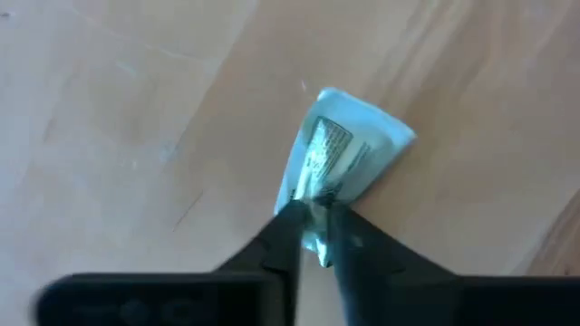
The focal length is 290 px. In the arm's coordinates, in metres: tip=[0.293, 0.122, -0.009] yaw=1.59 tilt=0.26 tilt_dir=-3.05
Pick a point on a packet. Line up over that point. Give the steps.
Packet: pixel (340, 155)
Going straight down, the gripper lands at: (319, 217)
Gap right in the image ≈ 0.005 m
Gap up in the image ≈ 0.024 m
Image right, in the arm's axes = (cos(yaw), sin(yaw)) = (cos(1.59), sin(1.59)) = (-0.019, 1.000)
Image up, in the arm's axes = (-sin(yaw), cos(yaw)) = (-1.000, -0.019)
Move = gap right × image right + gap up × image up = 0.005 × (-0.019, 1.000) + 0.024 × (-1.000, -0.019) = (-0.024, 0.005) m
Goal = tip + move = (0.293, 0.122) + (-0.024, 0.005) = (0.269, 0.127) m
Distance to move = √((-0.024)² + 0.005²) = 0.025 m
Lined up before the move (within 0.02 m)? 0.025 ≥ 0.02, so no
